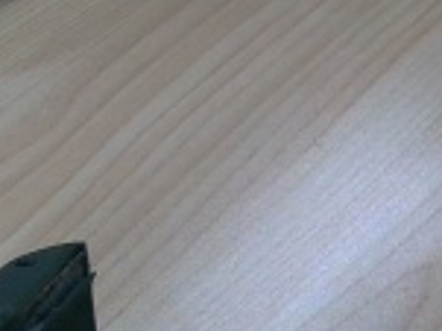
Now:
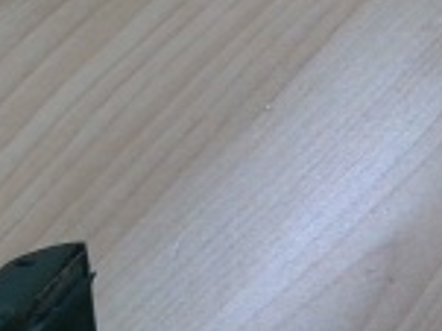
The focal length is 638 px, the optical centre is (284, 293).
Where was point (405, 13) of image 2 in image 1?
[441, 63]
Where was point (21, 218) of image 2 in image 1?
[97, 229]
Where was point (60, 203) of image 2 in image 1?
[131, 218]
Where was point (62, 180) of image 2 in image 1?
[134, 197]
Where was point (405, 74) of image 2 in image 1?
[440, 117]
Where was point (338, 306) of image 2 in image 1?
[378, 318]
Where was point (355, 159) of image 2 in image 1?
[395, 190]
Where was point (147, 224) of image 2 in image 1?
[209, 239]
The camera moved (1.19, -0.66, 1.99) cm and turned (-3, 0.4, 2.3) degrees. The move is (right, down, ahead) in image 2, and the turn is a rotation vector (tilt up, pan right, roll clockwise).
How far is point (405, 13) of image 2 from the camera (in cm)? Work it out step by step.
In image 1: (441, 63)
Lens distortion: small
With the camera's turn undone = (441, 63) rotated by (3, -0.4, -2.3) degrees = (429, 19)
Parallax in x = 429 − 405 = 24 px
Pixels from centre = 429 − 284 = 145 px
Depth = (focal length × move right − pixels from centre × move ahead) / parallax = (638 × 1.19 − 145 × 1.99) / 24 = (759.22 − 288.55) / 24 = 470.67 / 24 = 19.6 cm
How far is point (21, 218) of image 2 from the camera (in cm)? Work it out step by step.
In image 1: (97, 229)
Lens distortion: small
With the camera's turn undone = (97, 229) rotated by (3, -0.4, -2.3) degrees = (88, 203)
Parallax in x = 88 − 21 = 67 px
Pixels from centre = 88 − 284 = -196 px
Depth = (focal length × move right − pixels from centre × move ahead) / parallax = (638 × 1.19 − (-196) × 1.99) / 67 = (759.22 − (-390.04)) / 67 = 1149.26 / 67 = 17.2 cm
